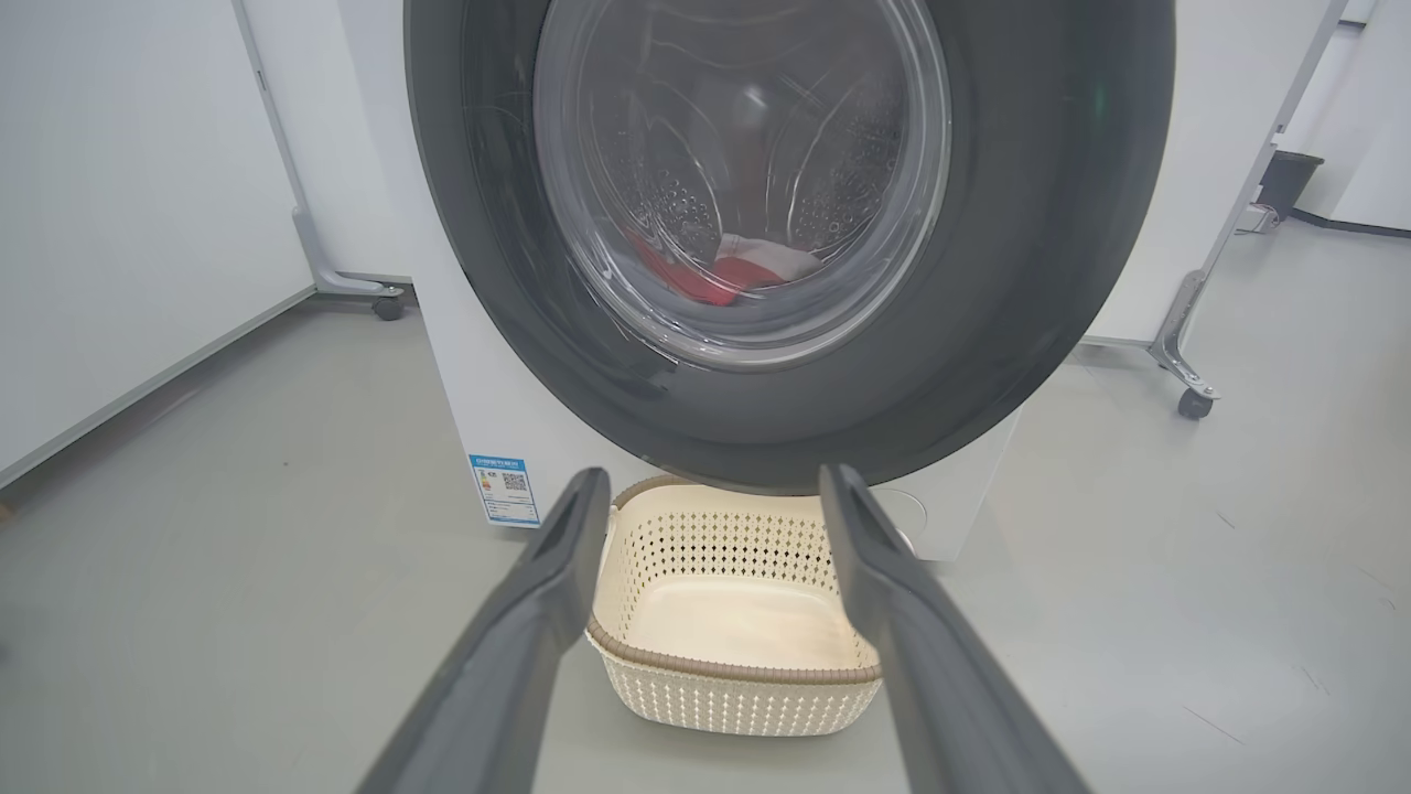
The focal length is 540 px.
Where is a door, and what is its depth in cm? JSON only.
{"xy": [1048, 275], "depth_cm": 28.2}
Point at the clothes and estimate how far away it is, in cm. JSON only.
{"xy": [740, 270], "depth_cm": 54.1}
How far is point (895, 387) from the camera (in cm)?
37.0
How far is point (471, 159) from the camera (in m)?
0.417
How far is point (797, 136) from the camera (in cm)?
46.5
